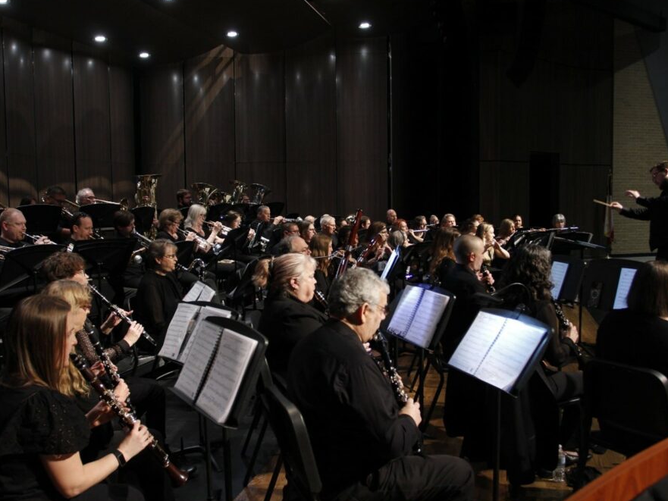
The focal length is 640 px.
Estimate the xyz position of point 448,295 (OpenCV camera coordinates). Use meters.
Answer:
(0.61, 0.24, 3.37)

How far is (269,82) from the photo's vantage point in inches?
544

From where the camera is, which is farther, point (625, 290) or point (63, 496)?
point (625, 290)

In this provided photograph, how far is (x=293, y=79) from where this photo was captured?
13.7m

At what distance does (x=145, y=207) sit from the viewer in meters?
8.57

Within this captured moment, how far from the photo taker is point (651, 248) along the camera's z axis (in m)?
6.25

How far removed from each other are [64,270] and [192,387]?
6.15ft

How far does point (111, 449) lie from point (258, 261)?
1.86 meters

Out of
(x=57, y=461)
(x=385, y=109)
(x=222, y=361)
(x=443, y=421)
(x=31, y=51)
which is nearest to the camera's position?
(x=57, y=461)

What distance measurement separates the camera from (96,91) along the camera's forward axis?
12.6 meters

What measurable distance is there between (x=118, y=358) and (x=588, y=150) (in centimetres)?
1318

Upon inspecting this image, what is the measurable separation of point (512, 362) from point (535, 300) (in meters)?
1.01

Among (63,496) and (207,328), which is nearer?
(63,496)

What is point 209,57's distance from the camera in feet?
45.6

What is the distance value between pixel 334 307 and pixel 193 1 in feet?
29.0

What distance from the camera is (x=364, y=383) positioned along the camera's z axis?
2.18 meters

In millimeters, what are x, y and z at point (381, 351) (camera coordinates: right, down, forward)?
(211, 453, 2858)

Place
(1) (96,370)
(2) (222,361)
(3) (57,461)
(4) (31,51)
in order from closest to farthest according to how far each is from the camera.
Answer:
(3) (57,461) → (2) (222,361) → (1) (96,370) → (4) (31,51)

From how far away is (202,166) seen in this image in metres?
14.1

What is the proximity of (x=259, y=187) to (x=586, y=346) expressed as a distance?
811cm

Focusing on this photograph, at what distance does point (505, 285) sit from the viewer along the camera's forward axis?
3948 millimetres

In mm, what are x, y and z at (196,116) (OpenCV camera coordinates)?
(-3018, -2951, 14004)

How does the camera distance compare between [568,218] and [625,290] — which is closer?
[625,290]
